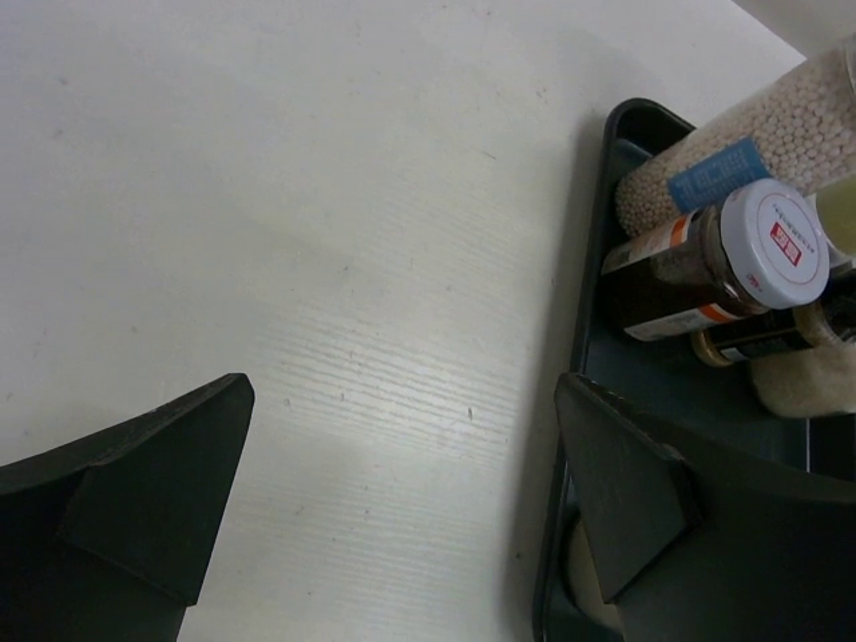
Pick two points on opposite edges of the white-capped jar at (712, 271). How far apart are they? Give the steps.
Real size ≈ 5.7 cm
Opposite edges: (696, 211), (726, 322)
Size in the image = √((726 − 696)² + (322 − 211)²) = 115 px
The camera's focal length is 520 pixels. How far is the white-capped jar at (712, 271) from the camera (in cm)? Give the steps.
Distance = focal length × real size ÷ size in the image = 520 × 5.7 ÷ 115 = 25.8 cm
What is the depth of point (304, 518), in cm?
22.0
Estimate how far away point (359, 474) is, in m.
0.234
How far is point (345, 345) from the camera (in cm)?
24.4
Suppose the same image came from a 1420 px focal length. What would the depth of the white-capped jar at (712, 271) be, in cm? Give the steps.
Distance = focal length × real size ÷ size in the image = 1420 × 5.7 ÷ 115 = 70.4 cm
